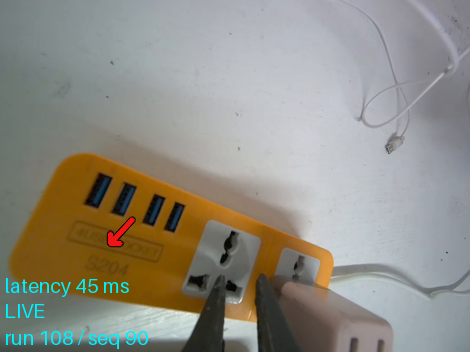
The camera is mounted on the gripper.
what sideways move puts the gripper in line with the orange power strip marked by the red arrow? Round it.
Left 0.05m
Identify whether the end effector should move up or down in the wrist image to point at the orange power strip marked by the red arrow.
Up
